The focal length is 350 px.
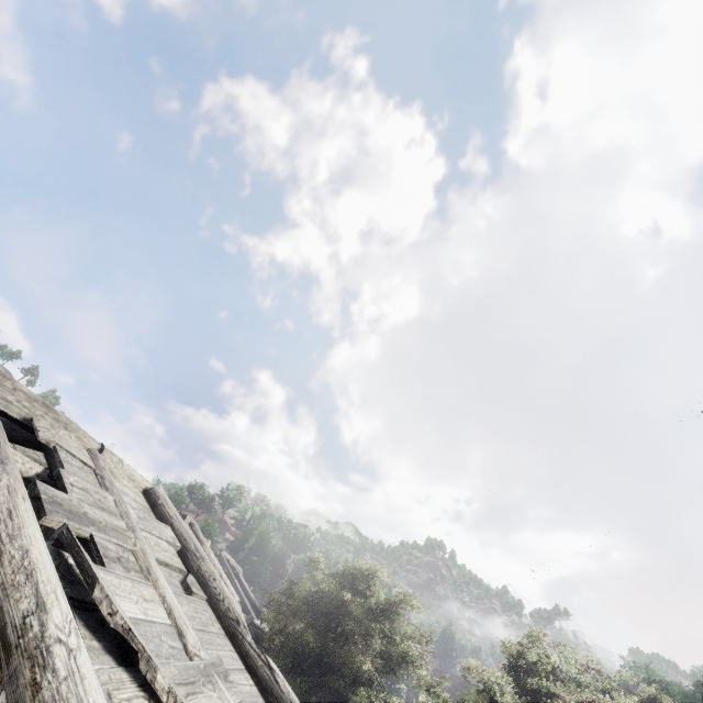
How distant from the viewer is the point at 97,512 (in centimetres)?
505

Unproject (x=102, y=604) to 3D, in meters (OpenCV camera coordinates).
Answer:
(-2.30, 2.34, 3.24)

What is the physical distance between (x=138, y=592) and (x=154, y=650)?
2.84 feet

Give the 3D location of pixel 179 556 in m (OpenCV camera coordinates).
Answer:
(-3.44, 4.10, 7.04)

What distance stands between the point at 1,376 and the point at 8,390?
239 mm

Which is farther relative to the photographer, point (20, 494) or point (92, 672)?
point (20, 494)

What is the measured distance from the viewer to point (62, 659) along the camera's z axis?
253 cm

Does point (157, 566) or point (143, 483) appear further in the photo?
point (143, 483)

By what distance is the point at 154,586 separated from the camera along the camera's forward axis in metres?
4.98

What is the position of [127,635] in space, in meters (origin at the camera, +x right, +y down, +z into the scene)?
(-2.06, 2.62, 3.24)

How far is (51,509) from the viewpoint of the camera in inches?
163

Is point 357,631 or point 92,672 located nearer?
point 92,672

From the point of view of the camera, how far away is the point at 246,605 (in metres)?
24.0

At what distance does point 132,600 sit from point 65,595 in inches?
59.3

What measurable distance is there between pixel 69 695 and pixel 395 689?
141ft

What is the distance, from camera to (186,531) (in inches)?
296

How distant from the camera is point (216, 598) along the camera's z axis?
659 cm

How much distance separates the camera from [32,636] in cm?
257

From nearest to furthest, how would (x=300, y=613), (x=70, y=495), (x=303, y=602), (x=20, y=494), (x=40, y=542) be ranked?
(x=40, y=542)
(x=20, y=494)
(x=70, y=495)
(x=300, y=613)
(x=303, y=602)

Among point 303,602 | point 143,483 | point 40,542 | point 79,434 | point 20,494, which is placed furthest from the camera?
point 303,602

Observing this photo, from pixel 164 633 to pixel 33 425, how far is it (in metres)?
3.65

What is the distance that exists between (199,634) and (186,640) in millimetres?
774

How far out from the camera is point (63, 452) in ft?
18.2
